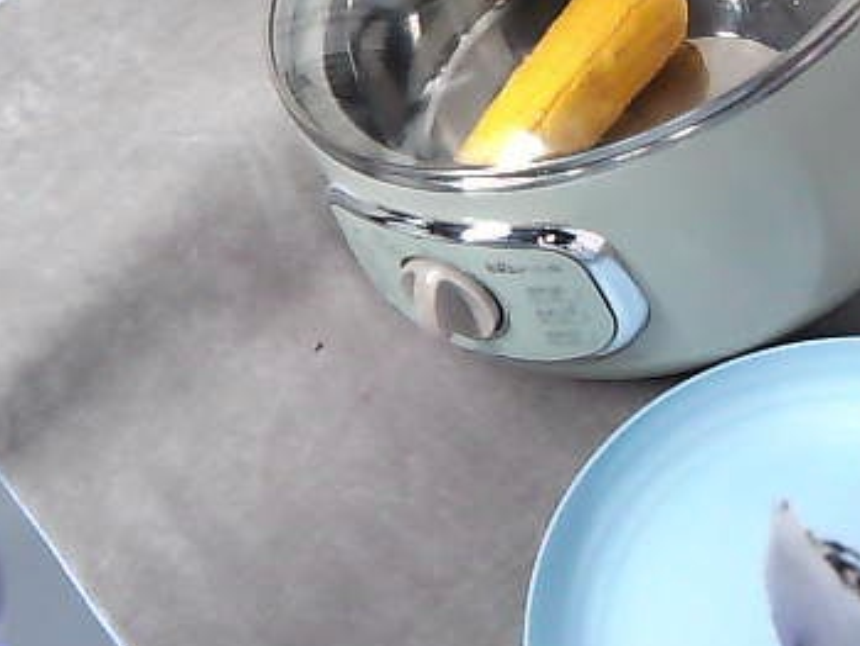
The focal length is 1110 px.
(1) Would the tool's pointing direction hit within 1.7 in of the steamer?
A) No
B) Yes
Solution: A
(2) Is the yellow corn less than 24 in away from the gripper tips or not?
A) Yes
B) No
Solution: A
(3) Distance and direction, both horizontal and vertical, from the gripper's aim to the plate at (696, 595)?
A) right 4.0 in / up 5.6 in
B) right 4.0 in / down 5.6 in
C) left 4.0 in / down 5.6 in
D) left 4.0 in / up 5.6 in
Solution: B
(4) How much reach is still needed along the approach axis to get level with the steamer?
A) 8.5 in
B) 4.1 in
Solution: A
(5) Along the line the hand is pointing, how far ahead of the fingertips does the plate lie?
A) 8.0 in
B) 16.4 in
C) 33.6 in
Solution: A
